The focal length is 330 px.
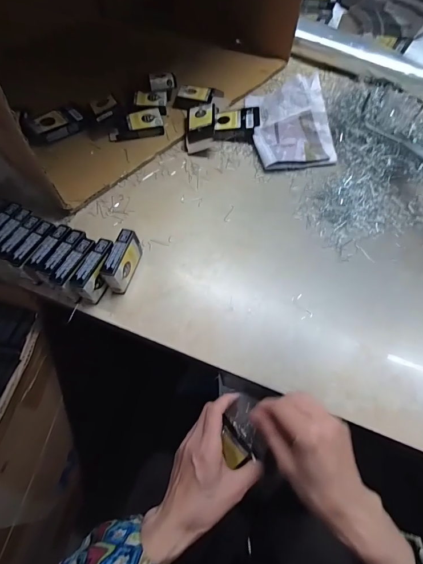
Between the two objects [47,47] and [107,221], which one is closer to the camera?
[107,221]

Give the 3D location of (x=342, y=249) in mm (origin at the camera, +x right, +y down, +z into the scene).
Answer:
(207, -52, 502)

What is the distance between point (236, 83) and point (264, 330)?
0.550m

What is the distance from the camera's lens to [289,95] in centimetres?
60.2

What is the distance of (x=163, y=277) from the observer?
1.613 feet

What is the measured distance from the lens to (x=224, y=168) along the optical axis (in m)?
0.585

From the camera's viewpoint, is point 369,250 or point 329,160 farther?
point 329,160

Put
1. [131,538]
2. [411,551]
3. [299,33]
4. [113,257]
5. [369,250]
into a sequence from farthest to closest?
[299,33]
[369,250]
[113,257]
[131,538]
[411,551]

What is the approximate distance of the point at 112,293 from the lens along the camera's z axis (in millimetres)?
478

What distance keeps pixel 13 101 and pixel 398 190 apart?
0.708 metres

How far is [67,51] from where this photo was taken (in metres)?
0.646

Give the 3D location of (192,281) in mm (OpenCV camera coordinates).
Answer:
(-26, -3, 488)

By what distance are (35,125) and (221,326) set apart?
0.490 meters

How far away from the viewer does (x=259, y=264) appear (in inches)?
19.57

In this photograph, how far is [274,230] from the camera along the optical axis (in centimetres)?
52.7

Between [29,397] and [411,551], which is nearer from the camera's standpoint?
[411,551]

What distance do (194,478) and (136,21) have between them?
912 millimetres

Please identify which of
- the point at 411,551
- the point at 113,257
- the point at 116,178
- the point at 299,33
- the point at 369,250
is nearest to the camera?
the point at 411,551

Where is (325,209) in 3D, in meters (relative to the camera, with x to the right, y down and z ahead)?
(0.191, -0.122, 0.531)

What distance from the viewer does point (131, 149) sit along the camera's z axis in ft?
1.971

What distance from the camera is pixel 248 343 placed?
44.0 cm

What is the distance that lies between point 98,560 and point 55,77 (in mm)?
746

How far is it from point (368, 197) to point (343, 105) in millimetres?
203
